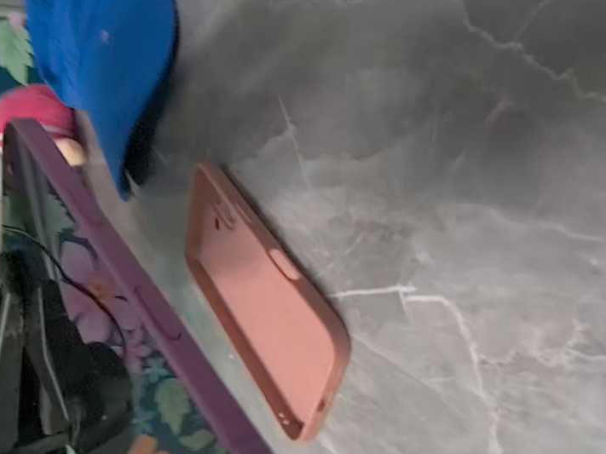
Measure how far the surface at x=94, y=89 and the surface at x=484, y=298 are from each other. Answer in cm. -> 31.0 cm
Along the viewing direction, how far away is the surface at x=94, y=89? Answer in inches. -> 15.5 in
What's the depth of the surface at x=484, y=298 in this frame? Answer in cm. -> 18.7 cm
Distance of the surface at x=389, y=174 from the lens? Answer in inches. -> 8.5 in
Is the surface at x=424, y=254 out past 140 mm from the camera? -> yes
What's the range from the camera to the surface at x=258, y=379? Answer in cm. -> 31.2 cm
